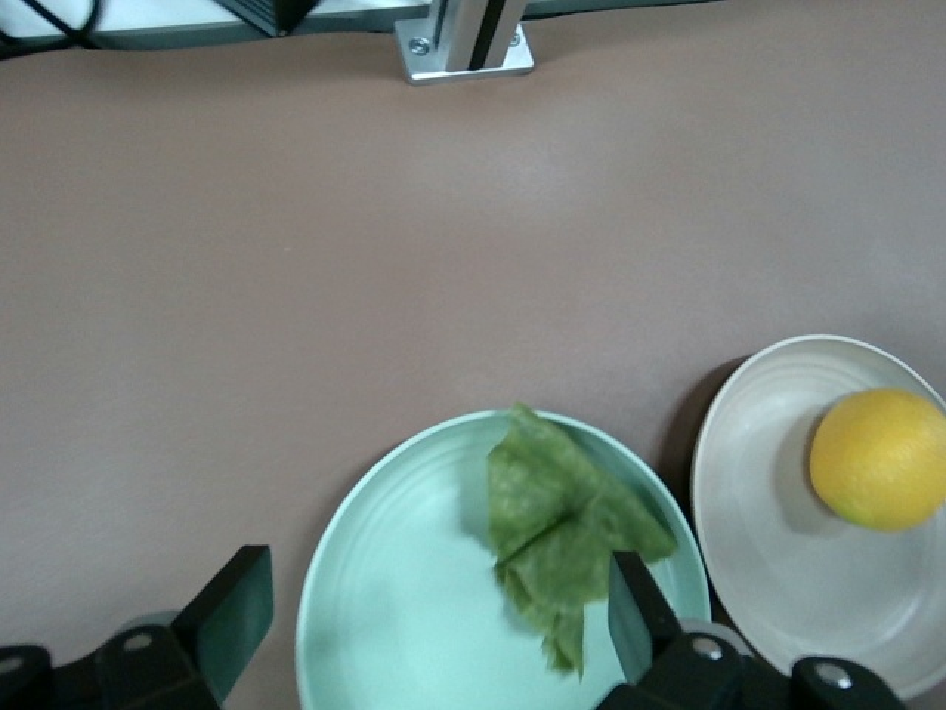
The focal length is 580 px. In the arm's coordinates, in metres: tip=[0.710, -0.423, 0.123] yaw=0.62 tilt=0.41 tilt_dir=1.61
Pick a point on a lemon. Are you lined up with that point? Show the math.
Lemon: at (880, 460)
Where the gripper would land: (402, 550)
Error right in the image: about 0.250 m
Error up in the image: about 0.039 m
Image right, in the arm's axes = (cos(yaw), sin(yaw)) = (cos(0.62), sin(0.62)) = (0.814, 0.581)
Image up, in the arm's axes = (-sin(yaw), cos(yaw)) = (-0.581, 0.814)
Move = error right * image right + error up * image up = 0.250 * (0.814, 0.581) + 0.039 * (-0.581, 0.814) = (0.181, 0.177) m
Goal = tip + move = (0.710, -0.423) + (0.181, 0.177) = (0.891, -0.246) m
Distance to move = sqrt(0.181^2 + 0.177^2) = 0.253 m
Lined up (within 0.02 m)? 0.253 >= 0.02, so no
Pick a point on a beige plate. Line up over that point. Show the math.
Beige plate: at (761, 496)
Where the gripper would land: (402, 550)
Error right in the image: about 0.210 m
Error up in the image: about 0.022 m
Image right, in the arm's axes = (cos(yaw), sin(yaw)) = (cos(0.62), sin(0.62)) = (0.814, 0.581)
Image up, in the arm's axes = (-sin(yaw), cos(yaw)) = (-0.581, 0.814)
Move = error right * image right + error up * image up = 0.210 * (0.814, 0.581) + 0.022 * (-0.581, 0.814) = (0.158, 0.140) m
Goal = tip + move = (0.710, -0.423) + (0.158, 0.140) = (0.868, -0.283) m
Distance to move = sqrt(0.158^2 + 0.140^2) = 0.211 m
Lined up before moving (within 0.02 m)? 0.211 >= 0.02, so no
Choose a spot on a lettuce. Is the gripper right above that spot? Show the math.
Lettuce: at (571, 525)
Where the gripper would land: (402, 550)
Error right in the image: about 0.082 m
Error up in the image: about 0.009 m
Image right, in the arm's axes = (cos(yaw), sin(yaw)) = (cos(0.62), sin(0.62)) = (0.814, 0.581)
Image up, in the arm's axes = (-sin(yaw), cos(yaw)) = (-0.581, 0.814)
Move = error right * image right + error up * image up = 0.082 * (0.814, 0.581) + 0.009 * (-0.581, 0.814) = (0.062, 0.055) m
Goal = tip + move = (0.710, -0.423) + (0.062, 0.055) = (0.772, -0.368) m
Distance to move = sqrt(0.062^2 + 0.055^2) = 0.083 m
Lined up (within 0.02 m)? 0.083 >= 0.02, so no
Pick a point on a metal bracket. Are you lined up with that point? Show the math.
Metal bracket: at (461, 42)
Where the gripper would land: (402, 550)
Error right in the image: about 0.027 m
Error up in the image: about 0.274 m
Image right, in the arm's axes = (cos(yaw), sin(yaw)) = (cos(0.62), sin(0.62)) = (0.814, 0.581)
Image up, in the arm's axes = (-sin(yaw), cos(yaw)) = (-0.581, 0.814)
Move = error right * image right + error up * image up = 0.027 * (0.814, 0.581) + 0.274 * (-0.581, 0.814) = (-0.137, 0.239) m
Goal = tip + move = (0.710, -0.423) + (-0.137, 0.239) = (0.573, -0.184) m
Distance to move = sqrt((-0.137)^2 + 0.239^2) = 0.275 m
Lined up (within 0.02 m)? 0.275 >= 0.02, so no
